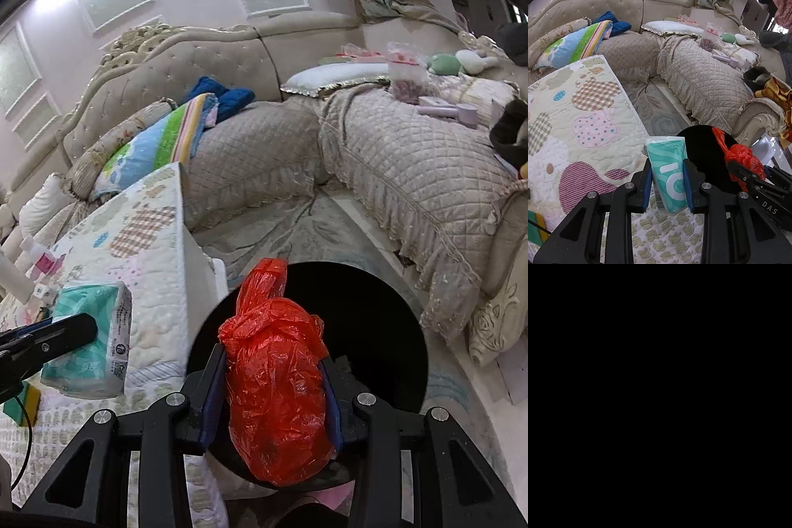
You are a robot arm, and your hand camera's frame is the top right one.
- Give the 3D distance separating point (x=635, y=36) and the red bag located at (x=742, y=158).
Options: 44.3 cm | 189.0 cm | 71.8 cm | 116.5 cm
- 116.5 cm
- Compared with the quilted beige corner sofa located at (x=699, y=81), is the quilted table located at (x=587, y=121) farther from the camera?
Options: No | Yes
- No
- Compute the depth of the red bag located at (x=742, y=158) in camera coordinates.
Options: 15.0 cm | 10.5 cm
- 15.0 cm
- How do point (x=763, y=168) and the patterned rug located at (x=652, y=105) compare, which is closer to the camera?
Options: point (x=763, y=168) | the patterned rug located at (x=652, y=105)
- point (x=763, y=168)
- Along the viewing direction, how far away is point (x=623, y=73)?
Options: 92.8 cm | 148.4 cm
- 92.8 cm
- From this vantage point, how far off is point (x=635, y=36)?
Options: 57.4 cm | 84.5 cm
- 84.5 cm
